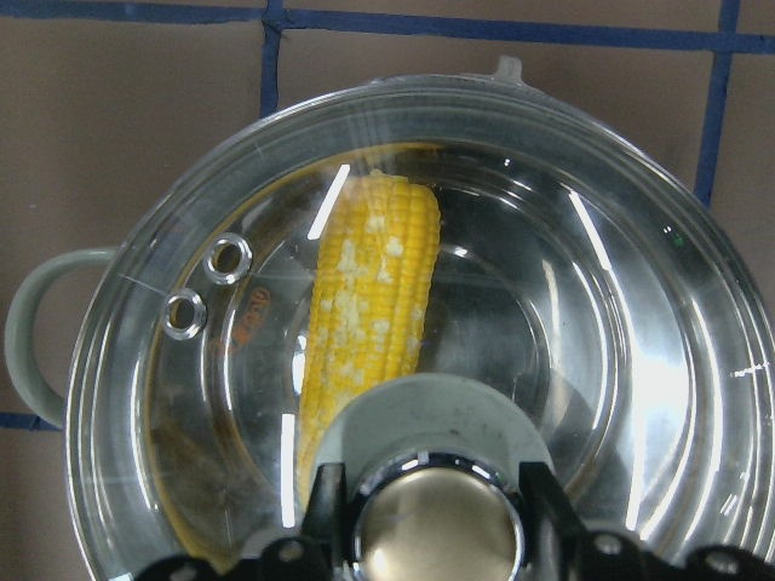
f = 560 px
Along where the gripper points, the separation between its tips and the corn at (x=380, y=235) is 7.3 centimeters.
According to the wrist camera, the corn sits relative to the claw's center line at 7.2 centimeters up.
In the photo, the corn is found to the left of the gripper.
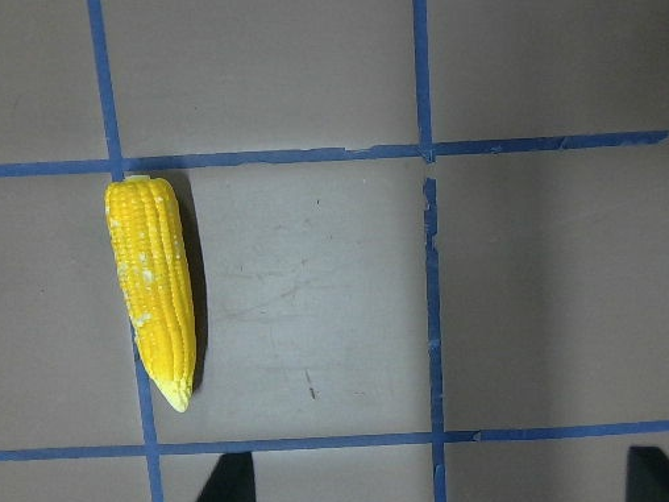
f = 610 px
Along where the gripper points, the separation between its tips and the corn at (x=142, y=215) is 27.7 centimeters.
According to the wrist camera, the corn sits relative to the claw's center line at 4.7 centimeters up.
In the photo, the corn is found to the left of the gripper.
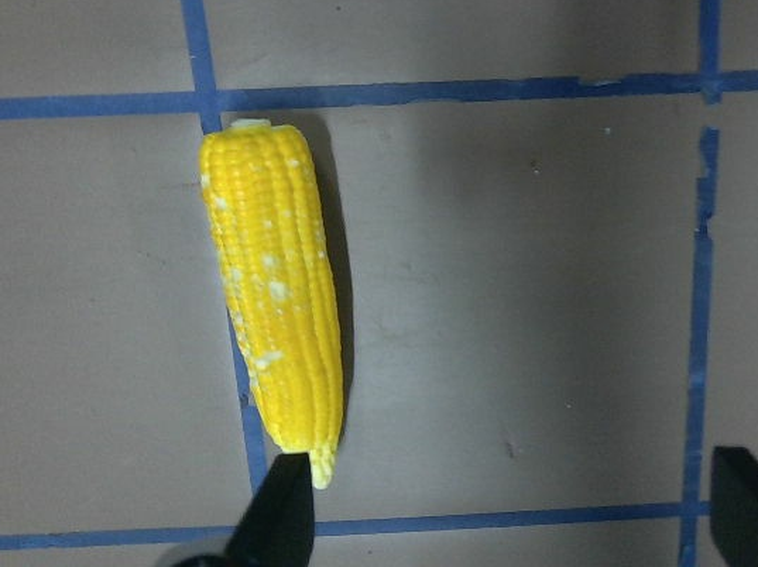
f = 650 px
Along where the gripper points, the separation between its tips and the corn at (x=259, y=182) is 11.9 centimeters.
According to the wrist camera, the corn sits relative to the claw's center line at 6.5 centimeters up.
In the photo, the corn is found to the left of the gripper.
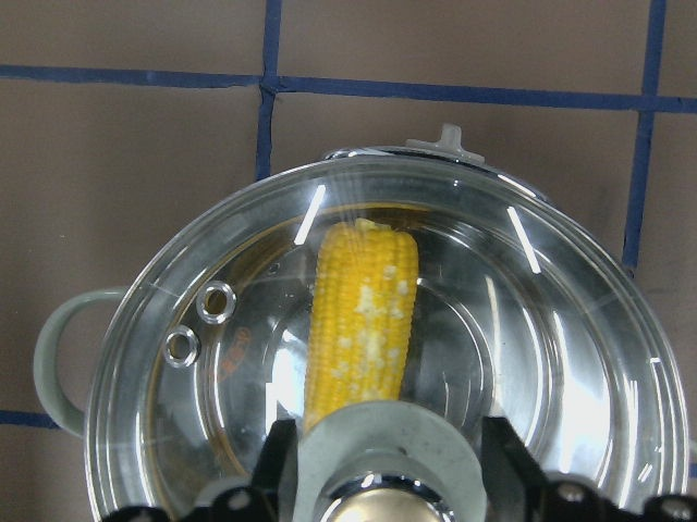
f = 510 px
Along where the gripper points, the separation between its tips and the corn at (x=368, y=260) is 8.1 centimeters.
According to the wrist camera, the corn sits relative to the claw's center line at 4.9 centimeters up.
